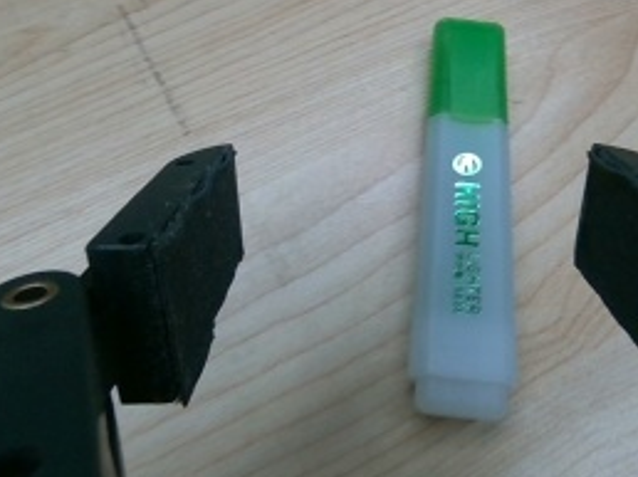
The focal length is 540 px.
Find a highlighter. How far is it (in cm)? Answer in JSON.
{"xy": [463, 337], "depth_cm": 12.8}
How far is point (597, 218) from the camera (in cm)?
9.9
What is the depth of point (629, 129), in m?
0.174
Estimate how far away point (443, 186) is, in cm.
14.7
